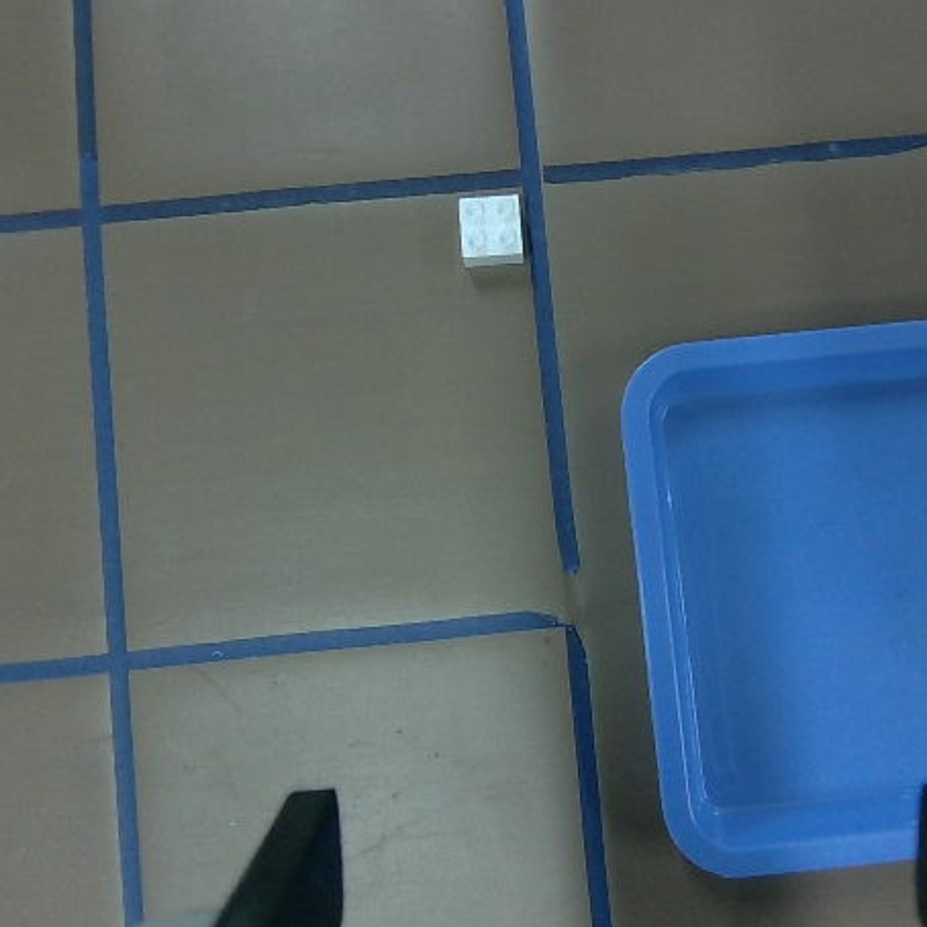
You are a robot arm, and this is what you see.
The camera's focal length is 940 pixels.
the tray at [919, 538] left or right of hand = right
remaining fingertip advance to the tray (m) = 0.35
